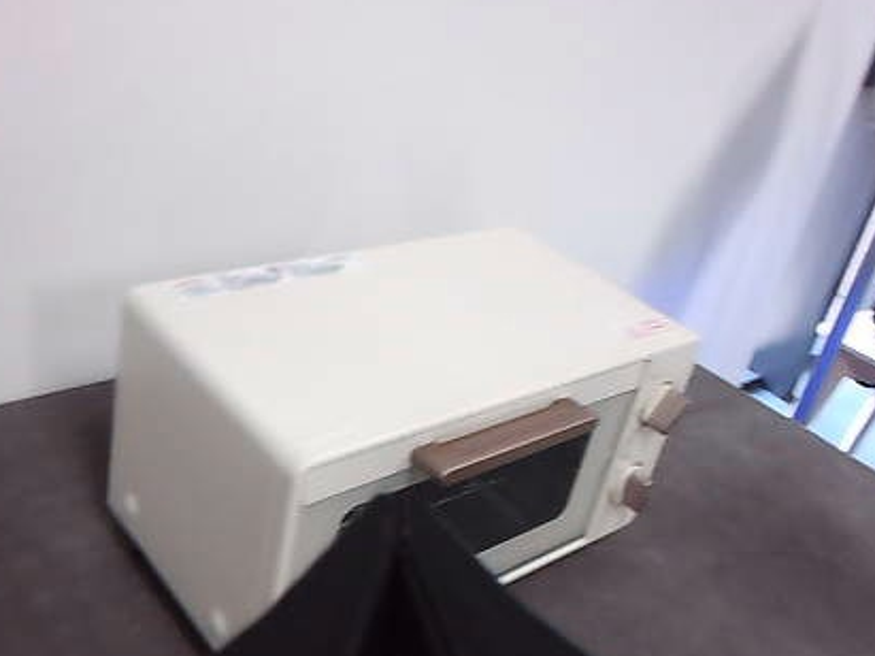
Lateral offset, tool tip to the beige handle? [centimetres]
Right by 3.3cm
In the direction the gripper is pointing, how far off is the beige handle? [centimetres]
Around 37.7cm
